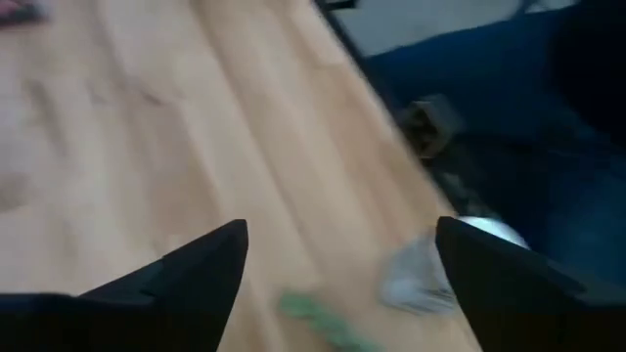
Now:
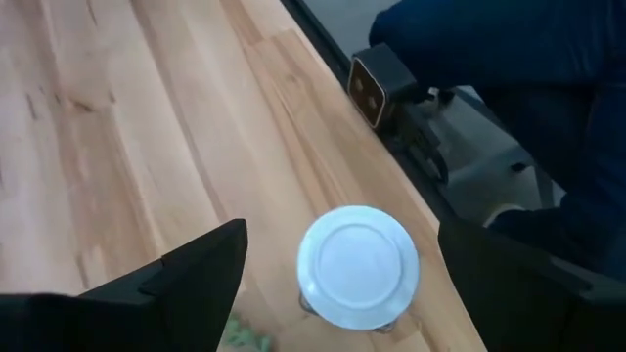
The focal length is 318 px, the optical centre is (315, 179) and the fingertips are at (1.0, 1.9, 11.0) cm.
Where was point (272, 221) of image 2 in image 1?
[338, 229]
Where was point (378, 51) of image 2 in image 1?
[438, 99]
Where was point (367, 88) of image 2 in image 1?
[425, 126]
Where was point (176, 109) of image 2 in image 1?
[245, 114]
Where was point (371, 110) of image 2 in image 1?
[422, 143]
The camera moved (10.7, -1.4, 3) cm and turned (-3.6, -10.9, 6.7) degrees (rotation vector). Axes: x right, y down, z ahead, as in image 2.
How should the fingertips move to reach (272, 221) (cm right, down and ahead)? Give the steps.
In image 1: (338, 229)
Lens distortion: small
Without the rotation = (338, 229) rotated by (3.6, 10.9, -6.7) degrees = (405, 203)
Disparity in x = 405 − 272 = 133 px
Pixels from centre = 405 − 315 = 90 px
Depth = (focal length × move right − pixels from centre × move ahead) / disparity = (318 × 10.7 − 90 × 3) / 133 = (3402.6 − 270) / 133 = 3132.6 / 133 = 23.6 cm
Right of the camera = (x − centre x) × depth / focal length = (272 − 315) × 23.6 / 318 = -3.2 cm
Down from the camera = (y − centre y) × depth / focal length = (221 − 179) × 23.6 / 318 = 3.1 cm
Offset = (right, down, depth) − fingertips = (-3.2, 3.1, 23.6) − (1.0, 1.9, 11.0) = (-4.2, 1.2, 12.6) cm
Between the fingers? no
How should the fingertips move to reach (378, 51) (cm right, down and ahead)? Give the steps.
In image 1: (438, 99)
Lens distortion: small
Without the rotation = (438, 99) rotated by (3.6, 10.9, -6.7) degrees = (504, 49)
Disparity in x = 504 − 378 = 126 px
Pixels from centre = 504 − 315 = 189 px
Depth = (focal length × move right − pixels from centre × move ahead) / disparity = (318 × 10.7 − 189 × 3) / 126 = (3402.6 − 567) / 126 = 2835.6 / 126 = 22.5 cm
Right of the camera = (x − centre x) × depth / focal length = (378 − 315) × 22.5 / 318 = 4.5 cm
Down from the camera = (y − centre y) × depth / focal length = (51 − 179) × 22.5 / 318 = -9.1 cm
Offset = (right, down, depth) − fingertips = (4.5, -9.1, 22.5) − (1.0, 1.9, 11.0) = (3.5, -11.0, 11.5) cm
Between the fingers? no
